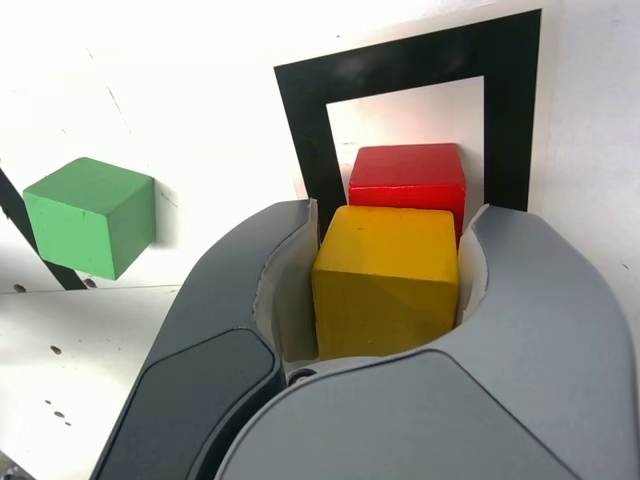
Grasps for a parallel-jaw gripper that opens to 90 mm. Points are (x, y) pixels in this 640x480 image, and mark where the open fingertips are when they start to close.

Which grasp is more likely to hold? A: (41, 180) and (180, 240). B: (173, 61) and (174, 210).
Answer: A

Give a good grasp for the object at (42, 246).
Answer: [[121, 158], [143, 259]]

